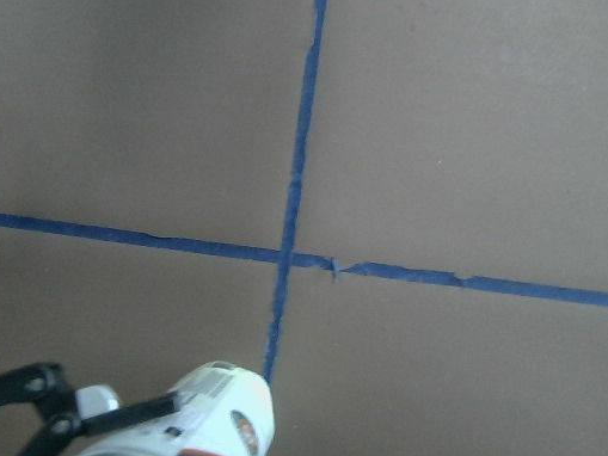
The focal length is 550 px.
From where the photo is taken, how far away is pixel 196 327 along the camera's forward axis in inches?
16.23

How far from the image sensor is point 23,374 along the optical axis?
0.722ft

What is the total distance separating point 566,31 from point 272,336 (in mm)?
320

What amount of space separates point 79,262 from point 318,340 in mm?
189

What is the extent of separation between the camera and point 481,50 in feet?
1.364

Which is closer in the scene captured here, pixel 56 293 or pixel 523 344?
pixel 523 344

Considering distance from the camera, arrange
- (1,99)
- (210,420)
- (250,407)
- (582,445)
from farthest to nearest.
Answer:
(1,99)
(582,445)
(250,407)
(210,420)

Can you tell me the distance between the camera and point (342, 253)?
40.9cm

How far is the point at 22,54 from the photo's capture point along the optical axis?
0.446m

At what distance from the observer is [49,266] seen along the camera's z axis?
1.400 ft

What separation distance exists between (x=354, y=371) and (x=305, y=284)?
72 millimetres

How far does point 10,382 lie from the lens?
8.63 inches

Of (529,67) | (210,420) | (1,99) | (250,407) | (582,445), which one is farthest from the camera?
(1,99)

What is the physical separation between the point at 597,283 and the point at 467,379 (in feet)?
0.385

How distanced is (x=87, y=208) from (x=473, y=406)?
321 mm

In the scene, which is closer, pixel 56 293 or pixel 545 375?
pixel 545 375

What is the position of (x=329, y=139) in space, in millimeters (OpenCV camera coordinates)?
(19, -68, 418)

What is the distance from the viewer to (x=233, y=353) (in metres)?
0.408

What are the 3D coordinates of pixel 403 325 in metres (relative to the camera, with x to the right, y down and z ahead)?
(0.072, 0.071, 0.399)

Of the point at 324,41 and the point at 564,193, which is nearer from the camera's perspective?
the point at 564,193

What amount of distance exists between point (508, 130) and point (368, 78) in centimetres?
11.3

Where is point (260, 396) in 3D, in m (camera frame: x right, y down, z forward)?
(-0.026, 0.104, 0.343)

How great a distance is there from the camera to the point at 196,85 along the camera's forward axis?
432mm
